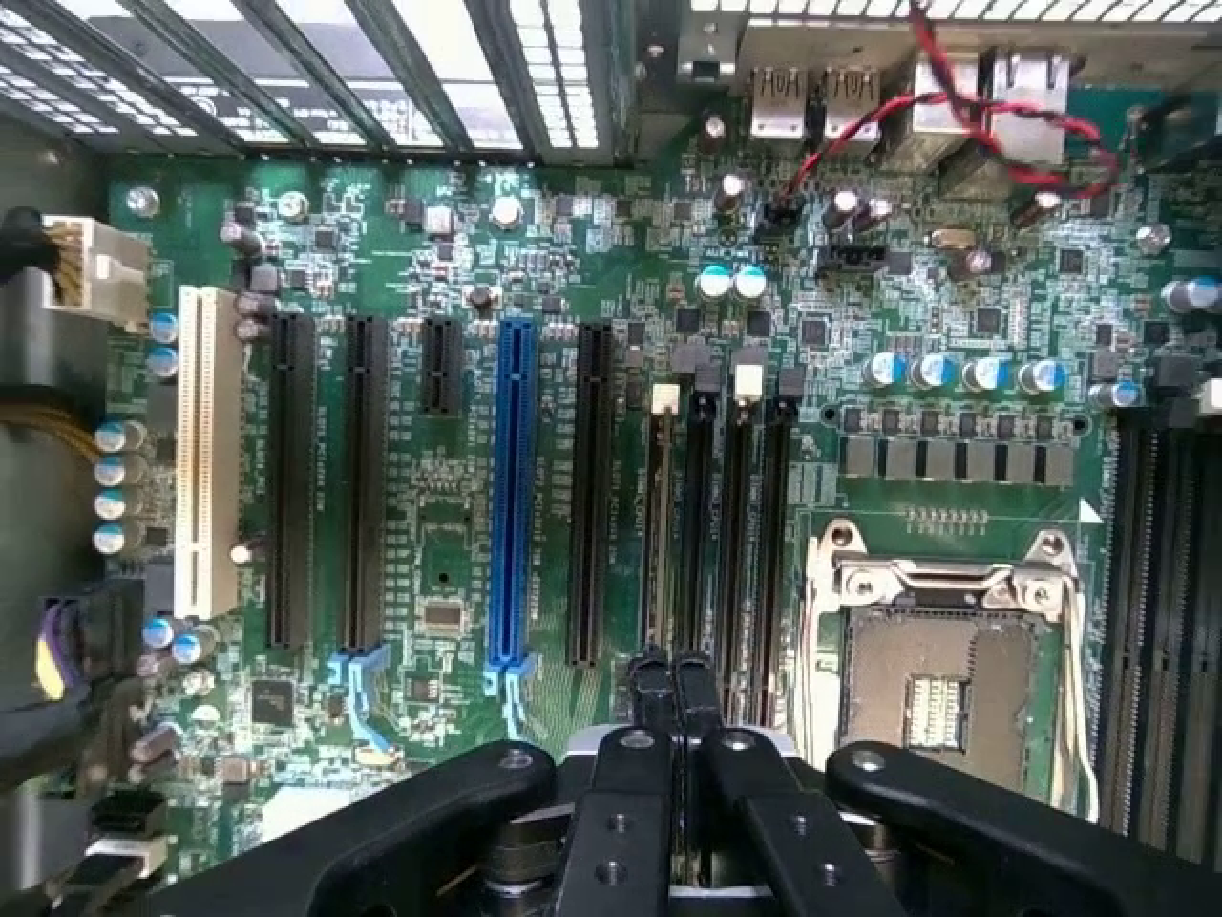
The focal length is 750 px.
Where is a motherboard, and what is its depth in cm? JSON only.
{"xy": [472, 434], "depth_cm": 20.4}
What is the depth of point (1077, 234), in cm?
19.7
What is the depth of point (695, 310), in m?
0.20
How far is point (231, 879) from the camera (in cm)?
7.5
